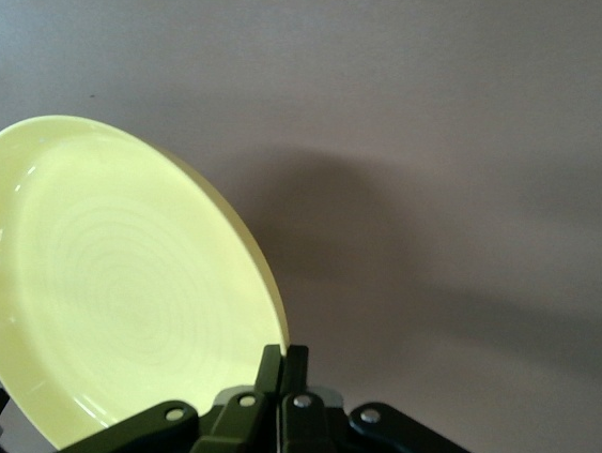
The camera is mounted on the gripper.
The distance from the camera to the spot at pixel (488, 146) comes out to 9 inches.
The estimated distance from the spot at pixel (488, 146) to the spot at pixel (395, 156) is 2 inches.
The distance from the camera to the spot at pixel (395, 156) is 10 inches.
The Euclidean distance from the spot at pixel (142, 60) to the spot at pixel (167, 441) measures 11 inches.
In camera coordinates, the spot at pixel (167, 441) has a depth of 4 inches.
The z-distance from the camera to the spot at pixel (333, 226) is 11 inches.
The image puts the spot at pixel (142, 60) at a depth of 12 inches.
